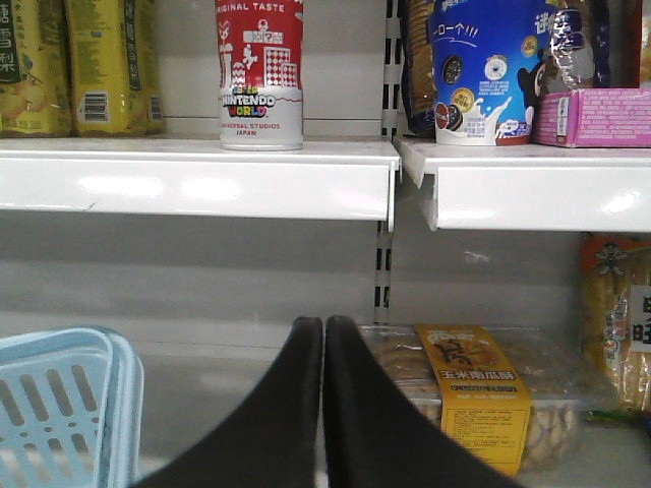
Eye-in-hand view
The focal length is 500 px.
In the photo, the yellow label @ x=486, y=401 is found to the right of the gripper.
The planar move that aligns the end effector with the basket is 17cm to the left and 16cm down.
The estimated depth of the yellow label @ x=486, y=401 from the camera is 42cm.
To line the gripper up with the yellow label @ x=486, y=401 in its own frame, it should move 13cm to the right and 21cm down.
